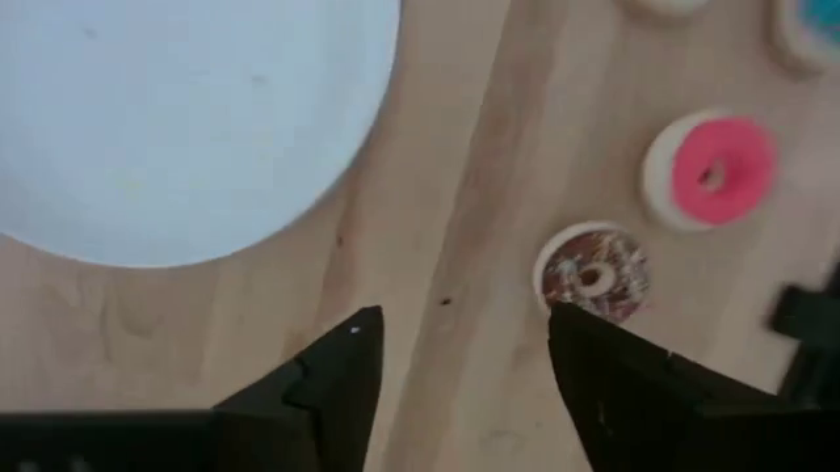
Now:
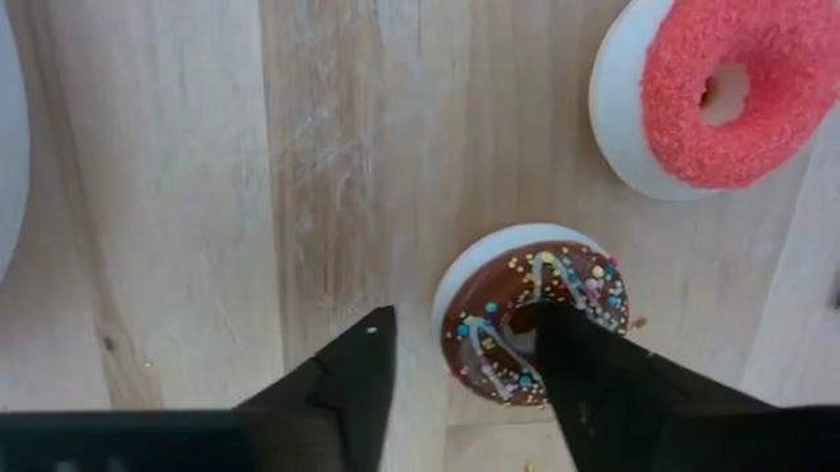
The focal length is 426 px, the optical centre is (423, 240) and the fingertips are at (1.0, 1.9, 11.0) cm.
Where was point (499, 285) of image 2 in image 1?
[584, 246]
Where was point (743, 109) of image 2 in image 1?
[722, 186]
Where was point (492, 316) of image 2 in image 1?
[578, 263]
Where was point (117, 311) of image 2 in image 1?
[353, 221]
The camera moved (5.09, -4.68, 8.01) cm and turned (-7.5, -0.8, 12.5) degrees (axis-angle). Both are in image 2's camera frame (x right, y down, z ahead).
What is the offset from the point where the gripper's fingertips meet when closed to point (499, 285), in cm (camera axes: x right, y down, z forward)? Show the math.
Match in image 1: (584, 246)
Lens distortion: small
With the camera's turn undone = (584, 246) rotated by (7.5, 0.8, -12.5) degrees = (584, 154)
Disparity in y = 154 - 285 = -131 px
Pixels from centre = 154 - 240 = -86 px
Depth = (focal length · move down - pixels from centre · move ahead) / disparity = (426 · (-4.68) - (-86) · 8.01) / (-131) = (-1993.68 - (-688.86)) / (-131) = -1304.82 / (-131) = 10.0 cm
Right of the camera = (x - centre x) · depth / focal length = (499 - 423) · 10.0 / 426 = 1.8 cm
Down from the camera = (y - centre y) · depth / focal length = (285 - 240) · 10.0 / 426 = 1.1 cm
Offset = (right, down, depth) - fingertips = (1.8, 1.1, 10.0) - (1.0, 1.9, 11.0) = (0.8, -0.8, -1.0) cm
Between the fingers? maybe
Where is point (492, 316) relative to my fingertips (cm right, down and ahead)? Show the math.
Match in image 1: (578, 263)
Lens distortion: small
With the camera's turn undone = (578, 263) rotated by (7.5, 0.8, -12.5) degrees = (581, 172)
Disparity in y = 172 - 316 = -144 px
Pixels from centre = 172 - 240 = -68 px
Depth = (focal length · move down - pixels from centre · move ahead) / disparity = (426 · (-4.68) - (-68) · 8.01) / (-144) = (-1993.68 - (-544.68)) / (-144) = -1449 / (-144) = 10.1 cm
Right of the camera = (x - centre x) · depth / focal length = (492 - 423) · 10.1 / 426 = 1.6 cm
Down from the camera = (y - centre y) · depth / focal length = (316 - 240) · 10.1 / 426 = 1.8 cm
Offset = (right, down, depth) - fingertips = (1.6, 1.8, 10.1) - (1.0, 1.9, 11.0) = (0.6, -0.1, -0.9) cm
Between the fingers? yes
